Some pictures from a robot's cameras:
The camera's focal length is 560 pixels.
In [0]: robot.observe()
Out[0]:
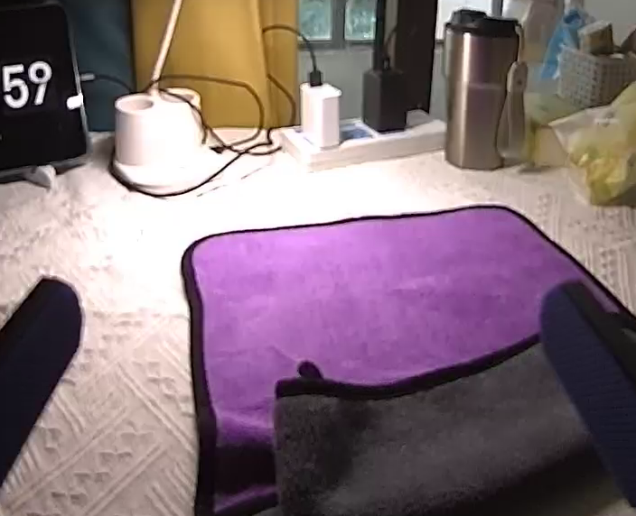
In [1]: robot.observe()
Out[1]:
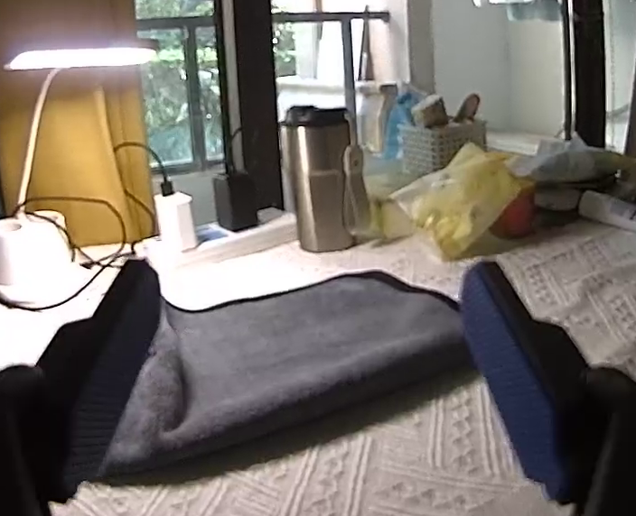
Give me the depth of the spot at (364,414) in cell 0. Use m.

0.274

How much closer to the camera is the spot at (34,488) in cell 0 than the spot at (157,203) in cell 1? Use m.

0.369

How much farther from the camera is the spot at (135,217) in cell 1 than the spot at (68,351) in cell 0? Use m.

0.546

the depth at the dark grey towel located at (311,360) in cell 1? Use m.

0.408

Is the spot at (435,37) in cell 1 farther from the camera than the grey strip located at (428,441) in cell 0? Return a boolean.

True

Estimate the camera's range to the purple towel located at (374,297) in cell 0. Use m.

0.392

